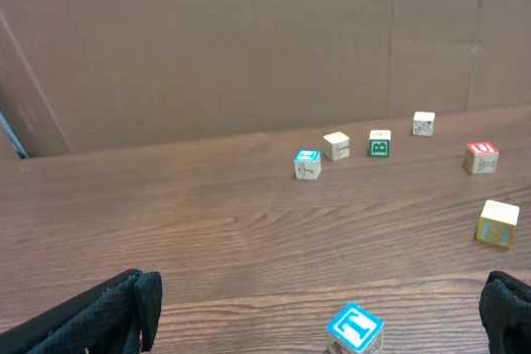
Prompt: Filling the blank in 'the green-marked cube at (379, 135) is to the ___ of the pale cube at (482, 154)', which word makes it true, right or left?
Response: left

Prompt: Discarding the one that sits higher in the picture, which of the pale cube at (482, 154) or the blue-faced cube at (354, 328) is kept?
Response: the blue-faced cube

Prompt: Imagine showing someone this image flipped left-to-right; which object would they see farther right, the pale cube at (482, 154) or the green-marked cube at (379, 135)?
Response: the green-marked cube

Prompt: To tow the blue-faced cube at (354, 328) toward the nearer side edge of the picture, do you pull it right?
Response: yes

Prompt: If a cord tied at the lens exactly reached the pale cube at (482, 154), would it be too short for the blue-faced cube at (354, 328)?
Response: no

